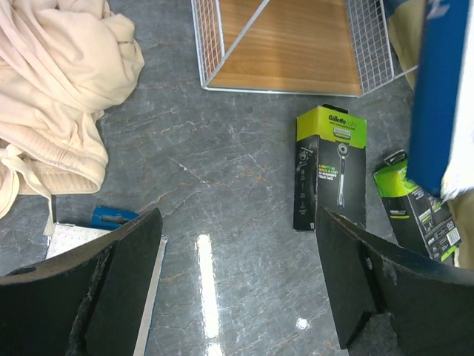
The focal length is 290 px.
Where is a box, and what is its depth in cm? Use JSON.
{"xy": [331, 136], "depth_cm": 42.7}
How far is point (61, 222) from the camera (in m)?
0.316
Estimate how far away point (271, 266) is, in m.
0.417
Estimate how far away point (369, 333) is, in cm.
8.7
